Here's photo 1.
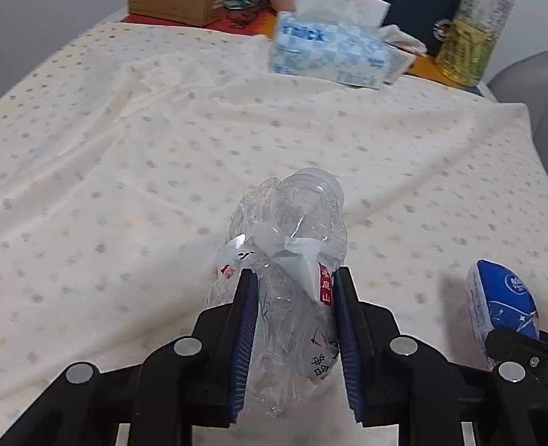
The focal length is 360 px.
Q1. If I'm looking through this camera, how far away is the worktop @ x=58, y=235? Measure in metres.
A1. I'd estimate 0.22 m.

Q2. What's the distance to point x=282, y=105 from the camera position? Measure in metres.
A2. Estimated at 0.34 m.

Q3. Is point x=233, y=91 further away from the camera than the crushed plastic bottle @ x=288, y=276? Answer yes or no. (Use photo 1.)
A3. yes

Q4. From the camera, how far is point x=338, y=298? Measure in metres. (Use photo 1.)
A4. I'd say 0.11 m.

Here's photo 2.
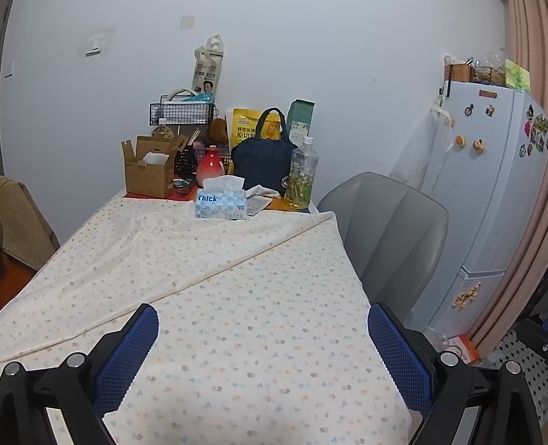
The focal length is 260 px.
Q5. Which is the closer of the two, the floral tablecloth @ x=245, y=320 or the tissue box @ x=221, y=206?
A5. The floral tablecloth sits closer.

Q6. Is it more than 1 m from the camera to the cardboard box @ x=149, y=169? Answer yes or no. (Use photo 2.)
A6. no

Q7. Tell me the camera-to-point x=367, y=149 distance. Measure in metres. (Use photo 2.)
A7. Its depth is about 1.23 m.

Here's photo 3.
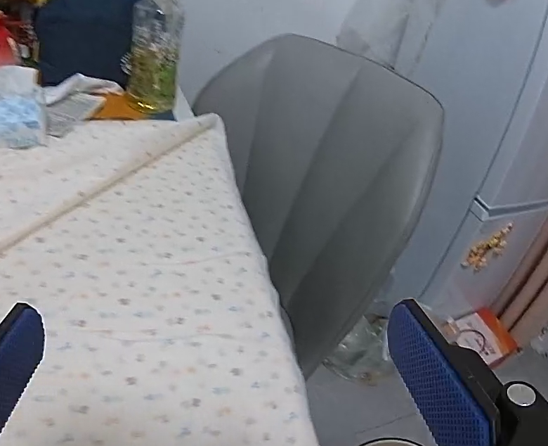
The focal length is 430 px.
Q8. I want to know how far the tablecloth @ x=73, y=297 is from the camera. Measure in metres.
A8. Approximately 0.37 m.

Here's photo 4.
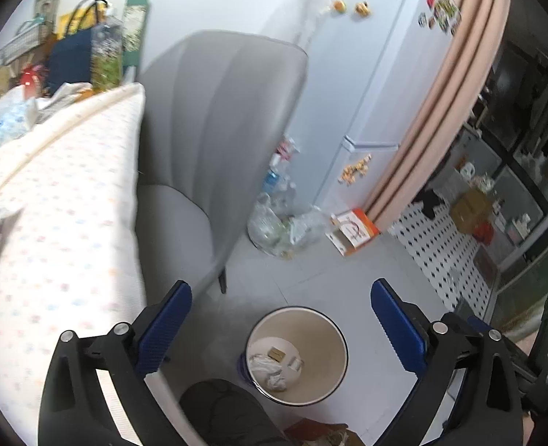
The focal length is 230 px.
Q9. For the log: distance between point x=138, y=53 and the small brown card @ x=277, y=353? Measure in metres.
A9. Estimated: 1.19 m.

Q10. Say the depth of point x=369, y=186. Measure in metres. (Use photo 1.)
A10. Close to 0.29 m.

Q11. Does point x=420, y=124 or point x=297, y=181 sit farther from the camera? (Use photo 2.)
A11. The more distant is point x=420, y=124.

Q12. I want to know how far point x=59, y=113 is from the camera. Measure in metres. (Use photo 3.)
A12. 0.63 m from the camera.

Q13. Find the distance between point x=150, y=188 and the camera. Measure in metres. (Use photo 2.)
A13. I'd say 0.76 m.

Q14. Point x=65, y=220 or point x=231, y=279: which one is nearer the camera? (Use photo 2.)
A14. The nearer one is point x=231, y=279.

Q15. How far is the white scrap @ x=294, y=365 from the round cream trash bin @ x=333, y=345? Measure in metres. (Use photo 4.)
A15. ~0.20 m

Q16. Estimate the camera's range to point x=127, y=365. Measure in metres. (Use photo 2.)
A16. Looks like 0.07 m.

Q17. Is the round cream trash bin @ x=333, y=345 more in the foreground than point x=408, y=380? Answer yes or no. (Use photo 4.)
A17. yes

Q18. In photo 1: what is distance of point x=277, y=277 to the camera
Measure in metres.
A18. It's 0.12 m away.

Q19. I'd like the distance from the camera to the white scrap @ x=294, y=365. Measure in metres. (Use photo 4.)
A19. About 0.61 m.

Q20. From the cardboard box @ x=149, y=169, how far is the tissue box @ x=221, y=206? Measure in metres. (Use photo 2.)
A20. Roughly 0.29 m.

